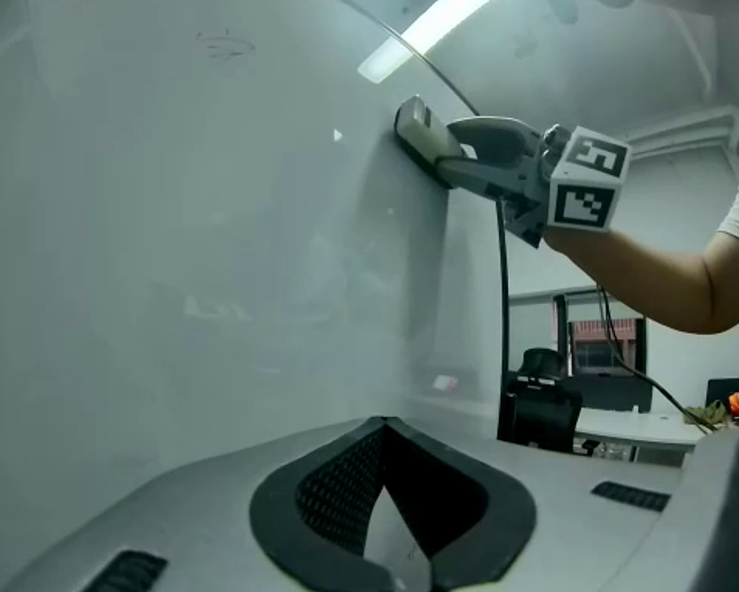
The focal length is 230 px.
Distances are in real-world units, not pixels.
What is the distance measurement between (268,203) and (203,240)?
0.05m

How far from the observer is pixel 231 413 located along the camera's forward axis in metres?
0.12

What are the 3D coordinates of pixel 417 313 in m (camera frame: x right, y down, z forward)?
(0.046, 0.017, 0.220)

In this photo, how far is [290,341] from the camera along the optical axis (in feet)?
0.48

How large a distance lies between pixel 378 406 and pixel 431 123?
28.1 cm

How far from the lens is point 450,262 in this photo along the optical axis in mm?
265

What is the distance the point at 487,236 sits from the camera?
0.34m

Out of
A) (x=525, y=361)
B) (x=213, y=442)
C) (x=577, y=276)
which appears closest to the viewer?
(x=213, y=442)

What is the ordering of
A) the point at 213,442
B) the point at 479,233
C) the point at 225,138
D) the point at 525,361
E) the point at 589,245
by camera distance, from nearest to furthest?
the point at 213,442
the point at 225,138
the point at 589,245
the point at 479,233
the point at 525,361

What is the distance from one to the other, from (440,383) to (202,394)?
8.35 inches

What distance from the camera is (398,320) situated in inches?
8.06

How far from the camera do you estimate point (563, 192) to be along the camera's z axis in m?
0.17

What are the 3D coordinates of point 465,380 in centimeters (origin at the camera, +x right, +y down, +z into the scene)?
(11.7, 10.3, 26.1)

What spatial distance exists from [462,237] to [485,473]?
0.918 feet

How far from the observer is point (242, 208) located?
136mm

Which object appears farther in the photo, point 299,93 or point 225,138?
point 299,93

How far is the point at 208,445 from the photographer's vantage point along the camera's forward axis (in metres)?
0.10

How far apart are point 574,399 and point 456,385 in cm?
134.8

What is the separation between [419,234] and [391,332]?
107 mm

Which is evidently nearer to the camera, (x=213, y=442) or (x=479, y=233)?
(x=213, y=442)

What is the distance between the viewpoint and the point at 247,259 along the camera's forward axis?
0.14 metres

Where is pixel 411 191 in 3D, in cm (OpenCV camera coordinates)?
(4.4, -11.3, 23.6)
